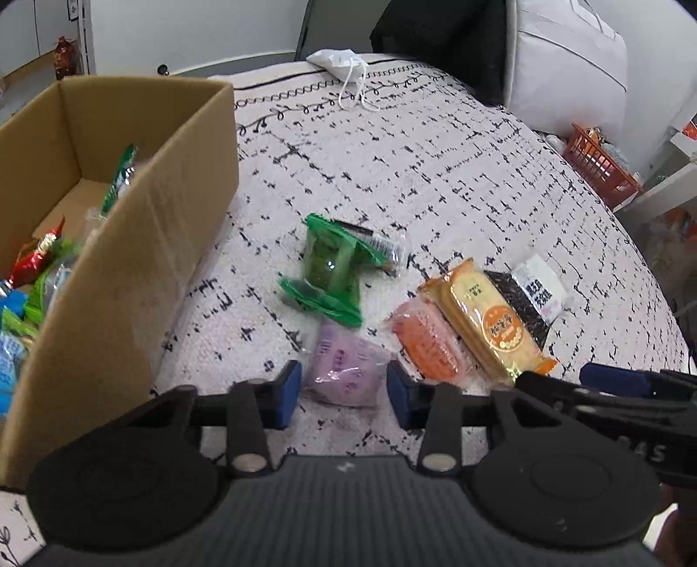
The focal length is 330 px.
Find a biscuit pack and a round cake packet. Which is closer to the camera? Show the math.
Biscuit pack: pixel (487, 318), depth ≈ 18.7 cm
Round cake packet: pixel (343, 371), depth ≈ 14.4 cm
Comparison: 14.4 < 18.7
Answer: round cake packet
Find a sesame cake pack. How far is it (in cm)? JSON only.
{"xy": [533, 292], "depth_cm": 20.3}
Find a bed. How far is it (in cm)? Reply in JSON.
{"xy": [435, 174], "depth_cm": 28.1}
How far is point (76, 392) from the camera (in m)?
0.069
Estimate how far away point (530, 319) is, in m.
0.195
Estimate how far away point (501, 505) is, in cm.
4.4
